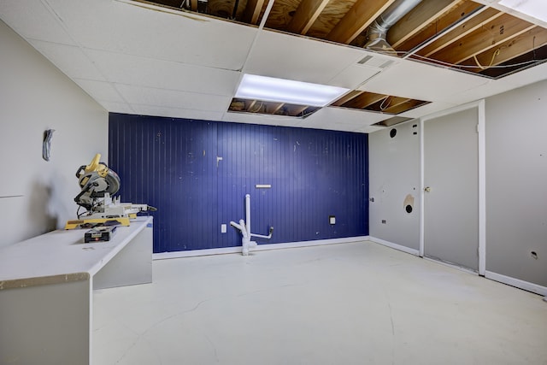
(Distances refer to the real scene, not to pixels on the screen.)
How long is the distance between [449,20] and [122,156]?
13.5ft

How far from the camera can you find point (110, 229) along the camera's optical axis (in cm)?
174

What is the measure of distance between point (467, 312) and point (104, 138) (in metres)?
4.72

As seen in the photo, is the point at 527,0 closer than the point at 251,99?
Yes

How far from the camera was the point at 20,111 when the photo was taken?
1780 mm

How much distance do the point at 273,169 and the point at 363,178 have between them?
1.99 metres

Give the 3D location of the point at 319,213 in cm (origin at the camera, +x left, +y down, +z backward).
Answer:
(-89, 60, -470)

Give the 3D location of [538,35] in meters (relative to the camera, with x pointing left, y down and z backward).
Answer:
(-2.18, -1.21, -1.98)

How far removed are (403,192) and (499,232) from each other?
57.8 inches

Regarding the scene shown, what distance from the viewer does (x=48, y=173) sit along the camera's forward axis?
6.98 ft

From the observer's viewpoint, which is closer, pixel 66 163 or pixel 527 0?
pixel 527 0

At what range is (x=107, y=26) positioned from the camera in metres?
1.67

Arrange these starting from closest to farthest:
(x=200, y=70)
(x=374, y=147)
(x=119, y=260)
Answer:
1. (x=200, y=70)
2. (x=119, y=260)
3. (x=374, y=147)

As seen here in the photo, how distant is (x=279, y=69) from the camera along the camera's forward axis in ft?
7.53

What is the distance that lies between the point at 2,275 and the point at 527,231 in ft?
14.0

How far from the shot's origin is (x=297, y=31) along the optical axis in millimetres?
1813

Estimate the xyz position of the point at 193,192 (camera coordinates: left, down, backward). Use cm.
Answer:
(131, 17, -395)

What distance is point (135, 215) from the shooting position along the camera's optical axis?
268cm

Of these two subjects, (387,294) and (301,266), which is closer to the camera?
(387,294)

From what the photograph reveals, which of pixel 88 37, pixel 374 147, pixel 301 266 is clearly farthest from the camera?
pixel 374 147

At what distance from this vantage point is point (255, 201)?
425cm

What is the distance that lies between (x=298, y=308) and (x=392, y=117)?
11.0 feet

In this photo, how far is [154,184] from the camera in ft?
12.3
